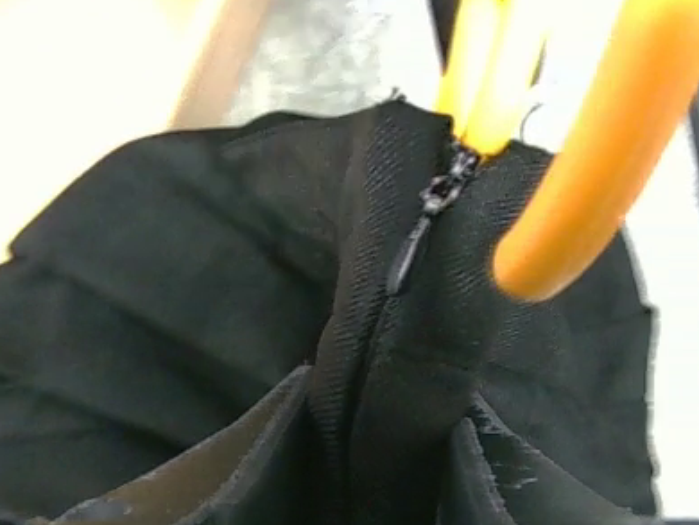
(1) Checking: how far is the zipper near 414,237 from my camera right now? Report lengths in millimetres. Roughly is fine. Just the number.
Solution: 104
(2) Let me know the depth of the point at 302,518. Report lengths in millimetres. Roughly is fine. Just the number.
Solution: 110
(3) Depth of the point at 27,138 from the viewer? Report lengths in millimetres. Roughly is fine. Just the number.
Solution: 447
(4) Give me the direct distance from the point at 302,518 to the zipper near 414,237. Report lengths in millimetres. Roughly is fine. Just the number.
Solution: 48
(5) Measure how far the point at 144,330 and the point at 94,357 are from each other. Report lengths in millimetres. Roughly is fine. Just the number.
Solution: 25
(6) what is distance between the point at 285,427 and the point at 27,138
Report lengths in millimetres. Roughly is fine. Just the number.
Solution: 400
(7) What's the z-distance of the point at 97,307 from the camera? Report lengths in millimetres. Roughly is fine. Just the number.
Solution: 337
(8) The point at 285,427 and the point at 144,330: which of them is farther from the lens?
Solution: point at 144,330
